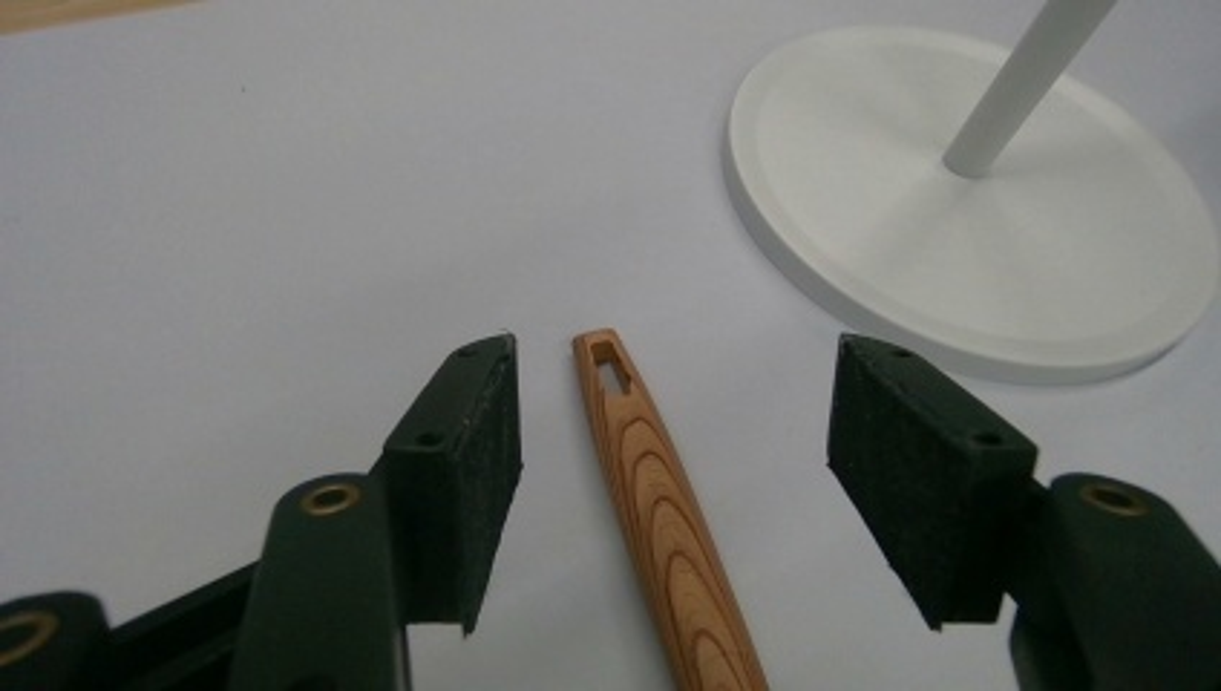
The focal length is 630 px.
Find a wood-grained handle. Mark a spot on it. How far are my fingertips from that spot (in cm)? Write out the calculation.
Where the fingertips would meet: at (664, 387), depth ≈ 11.4 cm
Wood-grained handle: at (683, 583), depth ≈ 15.8 cm
Ahead = object depth − fingertip depth = 15.8 − 11.4 = 4.4 cm
Right of the fingertips ≈ 0.9 cm
Down from the fingertips ≈ 5.2 cm
Distance = √(ahead² + right² + down²) = √(4.4² + 0.9² + 5.2²) = 6.9 cm
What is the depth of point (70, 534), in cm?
17.1
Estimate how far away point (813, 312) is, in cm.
23.4
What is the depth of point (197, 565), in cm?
16.9
